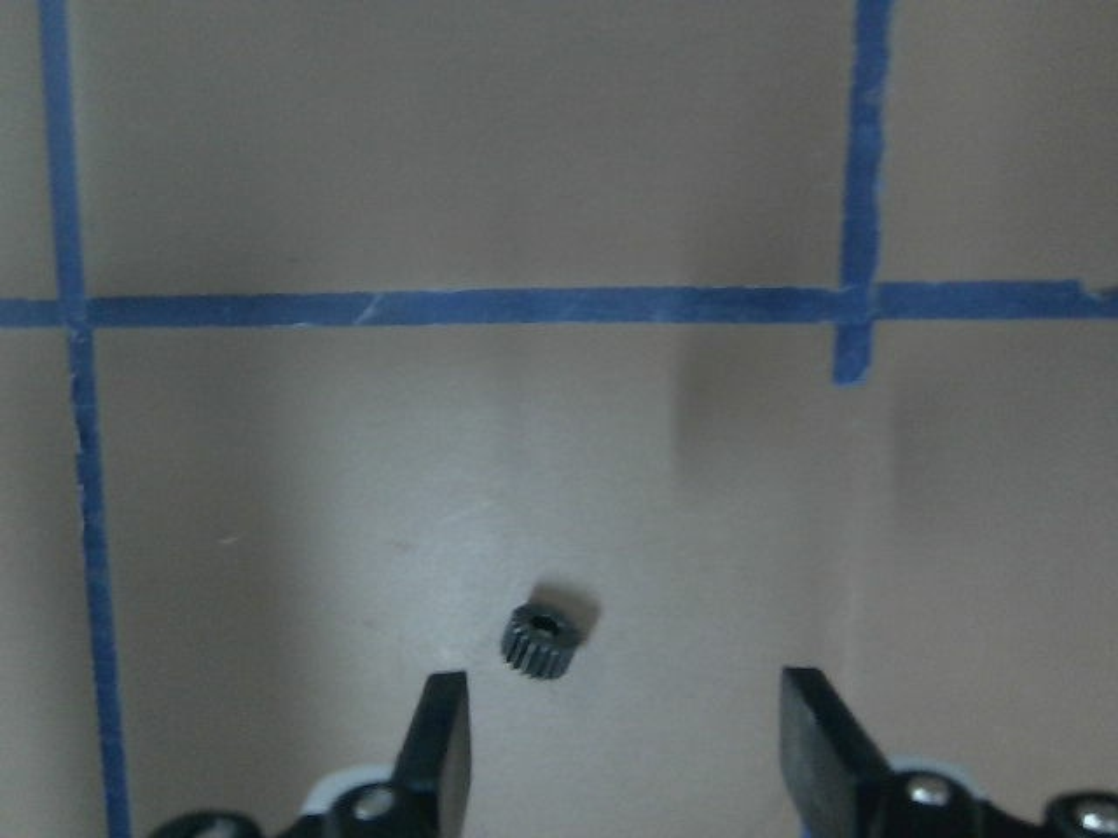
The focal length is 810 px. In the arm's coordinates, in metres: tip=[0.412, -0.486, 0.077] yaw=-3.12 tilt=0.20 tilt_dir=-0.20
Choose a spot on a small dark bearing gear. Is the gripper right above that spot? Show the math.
Small dark bearing gear: pixel (542, 641)
Spot straight below the gripper: (656, 594)
Error right in the image ~ -0.034 m
Error up in the image ~ -0.014 m
Image right, in the arm's axes = (cos(yaw), sin(yaw)) = (cos(-3.12), sin(-3.12)) = (-1.000, -0.022)
Image up, in the arm's axes = (-sin(yaw), cos(yaw)) = (0.022, -1.000)
Move = error right * image right + error up * image up = -0.034 * (-1.000, -0.022) + (-0.014) * (0.022, -1.000) = (0.034, 0.015) m
Goal = tip + move = (0.412, -0.486) + (0.034, 0.015) = (0.446, -0.471) m
Distance to move = sqrt(0.034**2 + 0.015**2) = 0.037 m
Lined up (within 0.02 m)? 0.037 >= 0.02, so no
